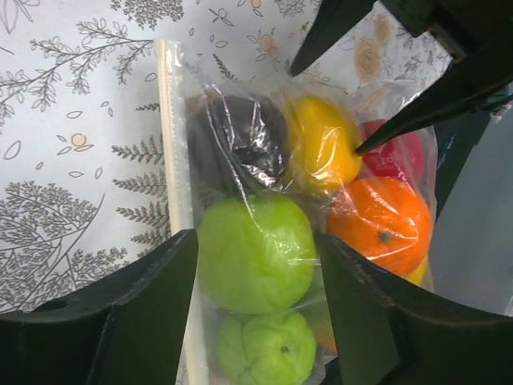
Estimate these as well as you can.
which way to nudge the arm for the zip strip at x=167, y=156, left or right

Left

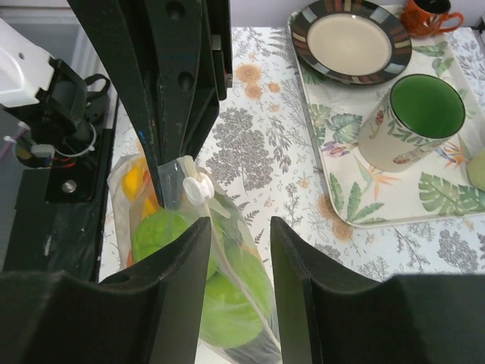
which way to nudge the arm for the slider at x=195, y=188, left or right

Left

